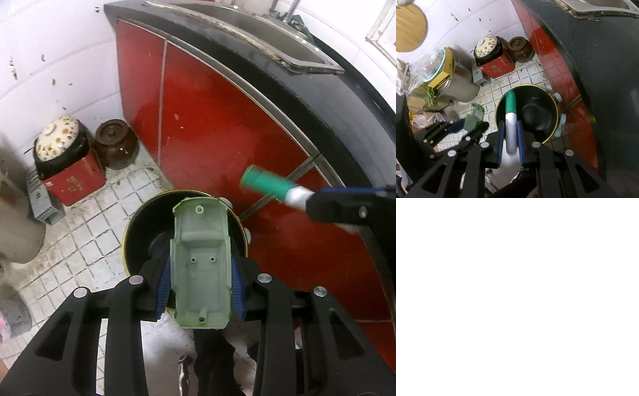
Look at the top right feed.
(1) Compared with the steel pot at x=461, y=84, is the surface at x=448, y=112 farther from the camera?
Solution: Yes.
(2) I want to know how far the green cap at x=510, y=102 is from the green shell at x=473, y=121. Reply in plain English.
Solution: The green cap at x=510, y=102 and the green shell at x=473, y=121 sit about 0.077m from each other.
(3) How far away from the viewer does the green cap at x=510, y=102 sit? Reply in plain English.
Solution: Along the camera's viewing axis, the green cap at x=510, y=102 is 0.140m out.
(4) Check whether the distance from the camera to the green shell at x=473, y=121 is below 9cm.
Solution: No.
